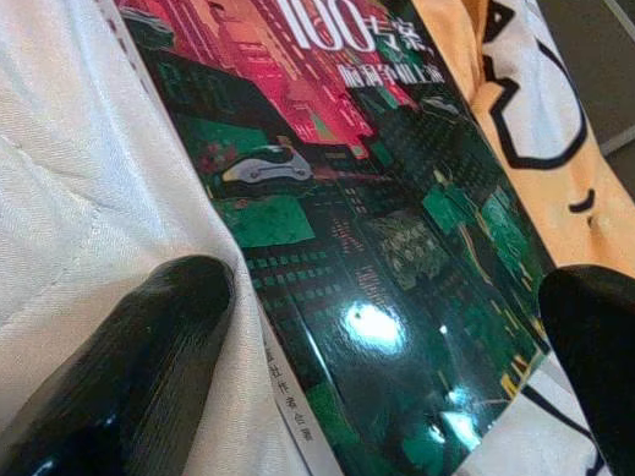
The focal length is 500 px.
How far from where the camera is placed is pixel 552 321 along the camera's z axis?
0.10 m

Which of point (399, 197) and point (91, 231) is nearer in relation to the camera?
point (91, 231)

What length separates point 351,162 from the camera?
5.77 inches

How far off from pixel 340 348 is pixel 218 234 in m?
0.04

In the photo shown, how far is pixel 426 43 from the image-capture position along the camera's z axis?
20.5 centimetres

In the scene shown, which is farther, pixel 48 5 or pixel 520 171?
pixel 520 171

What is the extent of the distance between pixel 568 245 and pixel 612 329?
0.16m

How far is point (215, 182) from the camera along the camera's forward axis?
11.4 cm

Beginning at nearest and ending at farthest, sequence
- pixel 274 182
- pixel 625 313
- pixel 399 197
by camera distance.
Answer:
1. pixel 625 313
2. pixel 274 182
3. pixel 399 197

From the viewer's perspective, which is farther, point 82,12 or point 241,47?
point 241,47

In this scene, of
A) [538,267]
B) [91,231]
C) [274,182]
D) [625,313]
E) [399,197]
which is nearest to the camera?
[625,313]

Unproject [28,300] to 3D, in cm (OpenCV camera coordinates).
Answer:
(-4.5, 1.0, 8.1)

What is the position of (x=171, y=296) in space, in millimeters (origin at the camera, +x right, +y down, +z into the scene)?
(-22, 9, 78)

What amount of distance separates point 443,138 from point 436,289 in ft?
0.21

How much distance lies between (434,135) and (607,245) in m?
0.12

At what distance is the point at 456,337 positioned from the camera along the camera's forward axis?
14.5 centimetres

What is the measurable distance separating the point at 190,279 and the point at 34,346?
0.99 inches

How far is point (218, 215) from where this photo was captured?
0.11 m

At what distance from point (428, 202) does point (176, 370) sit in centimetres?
11.0

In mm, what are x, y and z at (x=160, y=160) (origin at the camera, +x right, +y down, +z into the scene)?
(-33, -16, 108)

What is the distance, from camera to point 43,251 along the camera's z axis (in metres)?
0.09

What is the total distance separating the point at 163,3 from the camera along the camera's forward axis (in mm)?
126

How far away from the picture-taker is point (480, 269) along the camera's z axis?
165mm
